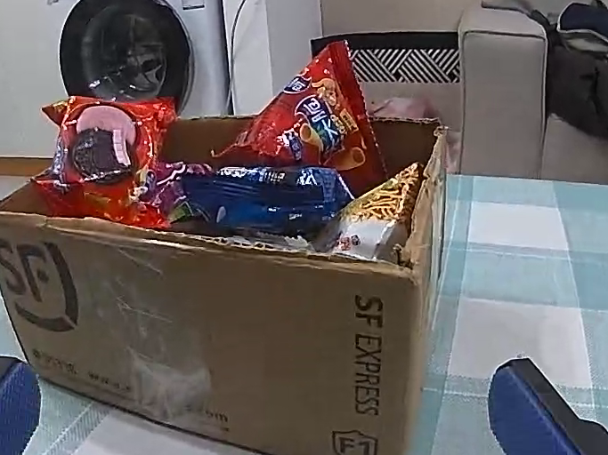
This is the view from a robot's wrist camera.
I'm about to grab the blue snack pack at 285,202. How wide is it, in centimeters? Maybe 2.9cm.
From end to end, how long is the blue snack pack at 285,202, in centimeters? My estimate is 8.0cm.
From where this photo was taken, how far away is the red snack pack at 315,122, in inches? Somewhere near 11.4in.
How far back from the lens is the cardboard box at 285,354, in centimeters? About 20.3cm from the camera.
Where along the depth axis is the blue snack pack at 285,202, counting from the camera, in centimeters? Around 24.6cm.
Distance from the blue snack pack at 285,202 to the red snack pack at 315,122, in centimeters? Around 6.5cm.
